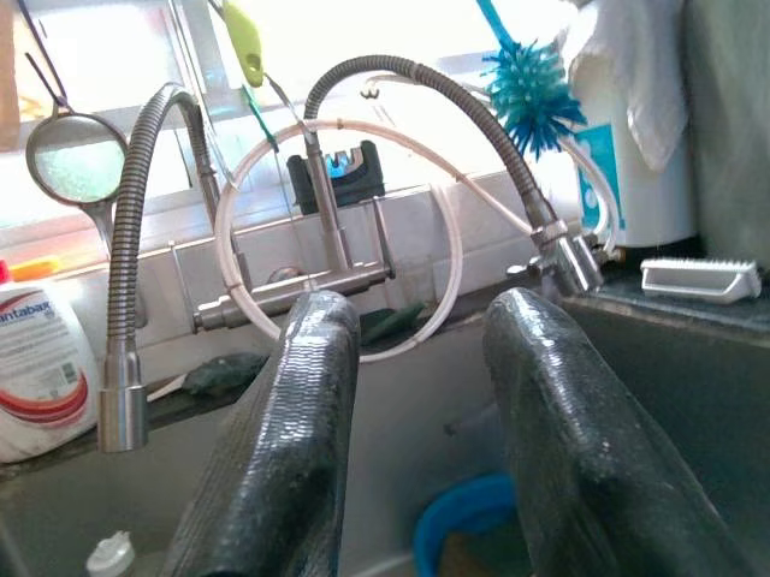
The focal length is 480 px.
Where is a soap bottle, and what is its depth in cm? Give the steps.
Position in the image: (49, 373)
Edges: (50, 284), (50, 448)
Apparent size = 448 - 284 = 164 px
Real size: about 13.0 cm
Distance = focal length * real size / apparent size = 480 * 13.0 / 164 = 38.0 cm
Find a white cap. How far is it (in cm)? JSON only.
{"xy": [113, 555], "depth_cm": 33.0}
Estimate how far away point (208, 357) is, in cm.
43.8
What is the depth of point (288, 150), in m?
0.449
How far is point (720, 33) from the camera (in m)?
0.357
